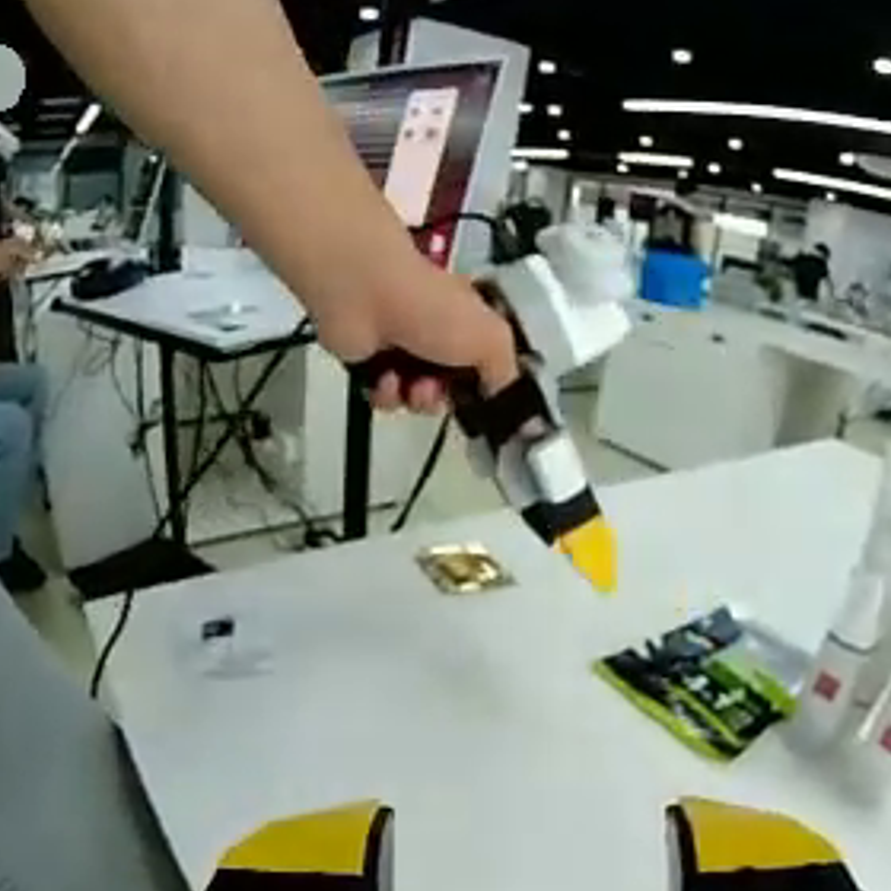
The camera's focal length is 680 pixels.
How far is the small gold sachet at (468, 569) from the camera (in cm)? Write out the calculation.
Physical size ≈ 6.4 cm
Opposite edges: (421, 569), (504, 569)
Size in pixels = 504 − 421 = 83 px
Depth = focal length × physical size / size in pixels = 680 × 6.4 / 83 = 52.4 cm
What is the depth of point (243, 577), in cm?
45.7
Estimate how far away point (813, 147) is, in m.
4.553
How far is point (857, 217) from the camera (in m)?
4.703
